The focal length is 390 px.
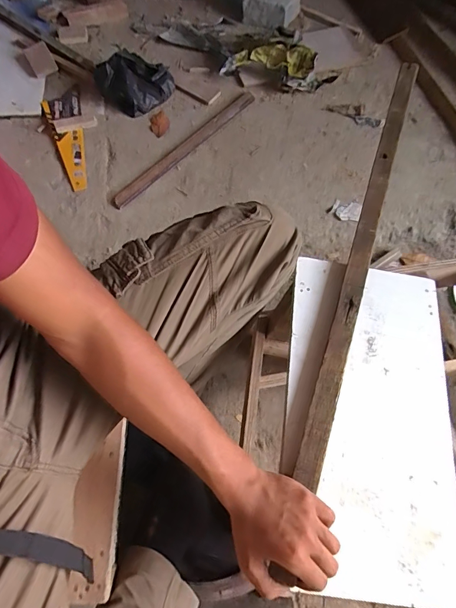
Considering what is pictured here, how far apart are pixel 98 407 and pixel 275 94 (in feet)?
3.304

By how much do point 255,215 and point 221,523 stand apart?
476 millimetres

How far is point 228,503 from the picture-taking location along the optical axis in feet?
1.343

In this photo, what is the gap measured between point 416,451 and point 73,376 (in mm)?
438

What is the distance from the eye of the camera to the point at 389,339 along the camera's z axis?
0.553 m

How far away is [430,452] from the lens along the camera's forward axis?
499 mm

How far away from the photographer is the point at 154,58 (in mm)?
1080

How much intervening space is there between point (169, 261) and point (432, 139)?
3.109 feet

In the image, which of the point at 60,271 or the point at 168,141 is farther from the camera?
the point at 168,141

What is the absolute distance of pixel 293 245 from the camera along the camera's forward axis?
518 millimetres

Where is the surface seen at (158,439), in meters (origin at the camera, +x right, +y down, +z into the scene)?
(-0.072, 0.141, 0.403)

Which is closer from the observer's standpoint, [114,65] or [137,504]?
[137,504]

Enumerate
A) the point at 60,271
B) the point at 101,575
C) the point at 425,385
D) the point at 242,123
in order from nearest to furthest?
the point at 60,271 < the point at 101,575 < the point at 425,385 < the point at 242,123

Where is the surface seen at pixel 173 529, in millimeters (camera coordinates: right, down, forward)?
(-83, 344, 588)

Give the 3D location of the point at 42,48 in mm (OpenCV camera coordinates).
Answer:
(-513, -705, 1065)

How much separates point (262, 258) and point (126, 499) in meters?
0.429

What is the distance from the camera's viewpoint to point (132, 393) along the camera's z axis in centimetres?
36.9

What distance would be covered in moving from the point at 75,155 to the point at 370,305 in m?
0.791

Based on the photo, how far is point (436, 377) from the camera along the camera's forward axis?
1.770ft

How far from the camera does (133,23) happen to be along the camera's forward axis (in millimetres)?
1188

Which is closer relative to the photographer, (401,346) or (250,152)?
(401,346)

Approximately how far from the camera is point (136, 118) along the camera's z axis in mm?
1011

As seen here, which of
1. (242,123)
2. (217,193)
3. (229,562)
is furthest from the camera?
(242,123)
